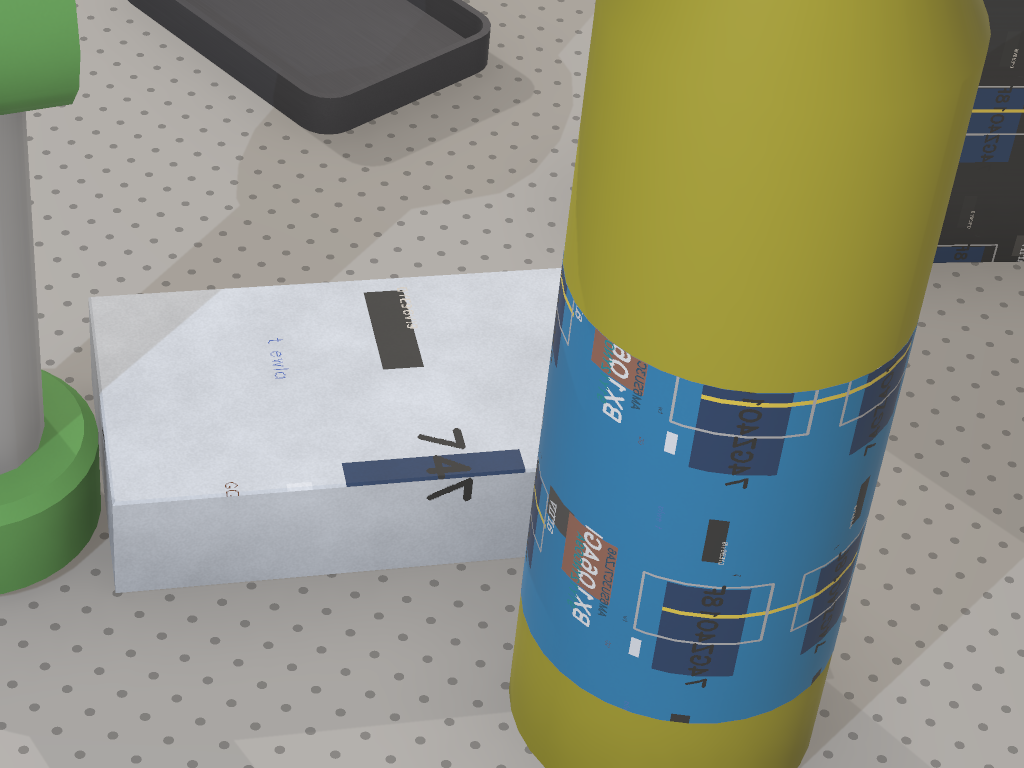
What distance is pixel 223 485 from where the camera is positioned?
2.194 ft

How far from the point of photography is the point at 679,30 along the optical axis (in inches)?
19.38

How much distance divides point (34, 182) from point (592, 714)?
327 mm

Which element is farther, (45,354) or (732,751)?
(45,354)

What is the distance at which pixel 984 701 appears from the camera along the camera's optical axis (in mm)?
681

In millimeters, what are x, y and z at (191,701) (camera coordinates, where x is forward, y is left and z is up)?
(655, 90, -89)

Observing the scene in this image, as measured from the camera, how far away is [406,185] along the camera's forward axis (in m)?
0.850

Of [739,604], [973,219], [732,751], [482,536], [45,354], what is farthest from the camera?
[973,219]

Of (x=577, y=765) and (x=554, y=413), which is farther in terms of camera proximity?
(x=577, y=765)

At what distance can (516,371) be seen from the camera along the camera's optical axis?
71.8cm

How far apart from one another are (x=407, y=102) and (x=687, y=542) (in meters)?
0.360

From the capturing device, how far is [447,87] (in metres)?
0.900

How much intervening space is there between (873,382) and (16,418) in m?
0.250

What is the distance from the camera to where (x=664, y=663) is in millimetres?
598

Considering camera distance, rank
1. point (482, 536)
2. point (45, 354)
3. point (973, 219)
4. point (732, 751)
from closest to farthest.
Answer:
1. point (732, 751)
2. point (482, 536)
3. point (45, 354)
4. point (973, 219)

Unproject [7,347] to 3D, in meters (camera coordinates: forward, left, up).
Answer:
(0.640, 0.138, 0.010)

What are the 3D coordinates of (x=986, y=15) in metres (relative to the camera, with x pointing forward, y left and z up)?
(0.518, -0.105, 0.082)

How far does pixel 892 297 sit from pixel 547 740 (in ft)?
0.583

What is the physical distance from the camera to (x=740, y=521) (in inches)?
22.20

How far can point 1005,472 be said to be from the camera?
0.758 m

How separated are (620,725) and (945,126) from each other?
19.5 cm

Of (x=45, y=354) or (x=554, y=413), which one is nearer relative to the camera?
(x=554, y=413)

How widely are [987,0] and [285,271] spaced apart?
0.253m
